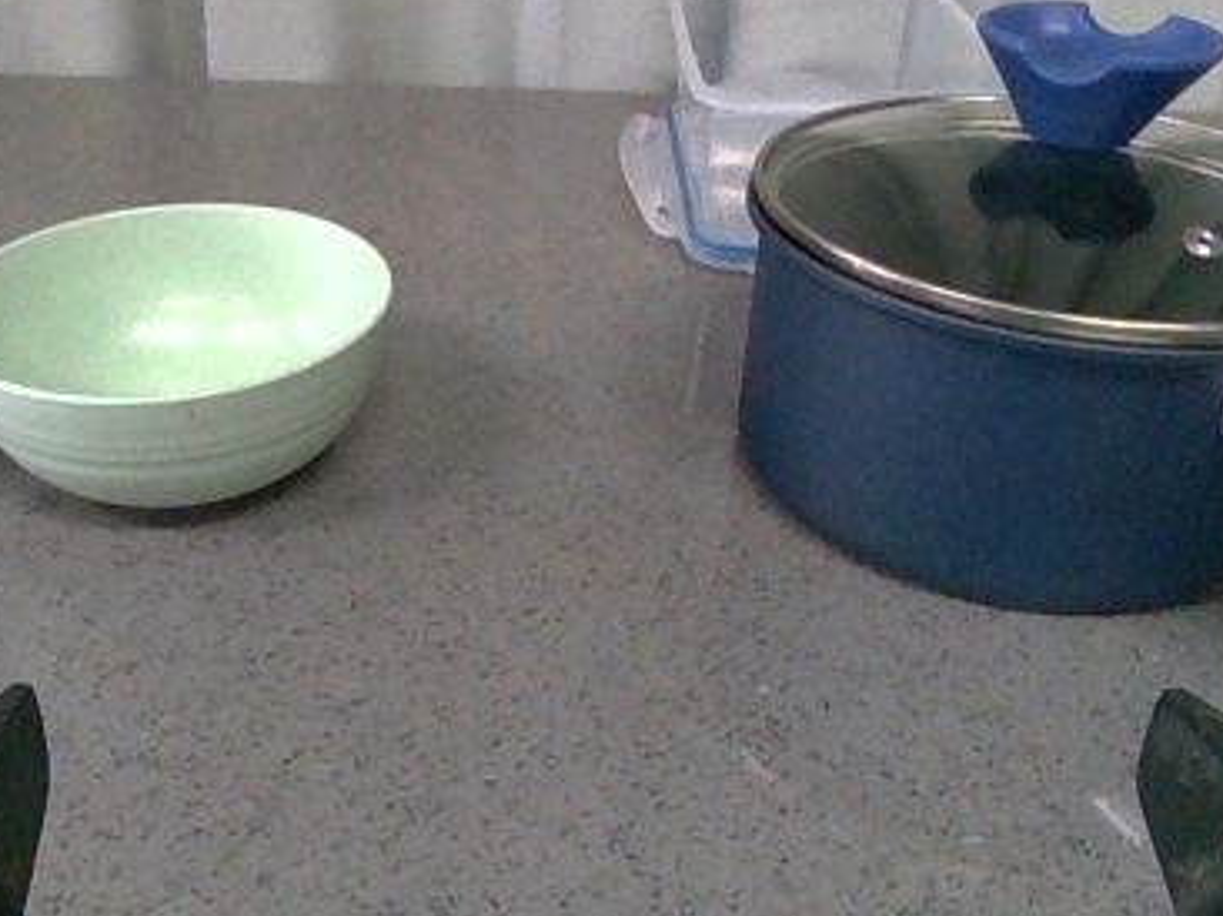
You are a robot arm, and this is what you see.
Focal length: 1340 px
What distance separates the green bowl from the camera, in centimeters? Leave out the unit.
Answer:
44.9
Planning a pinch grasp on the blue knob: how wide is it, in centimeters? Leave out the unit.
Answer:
3.3
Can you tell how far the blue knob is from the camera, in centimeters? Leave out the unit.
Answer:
33.4
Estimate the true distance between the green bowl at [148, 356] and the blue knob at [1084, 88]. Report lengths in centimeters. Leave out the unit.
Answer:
29.3
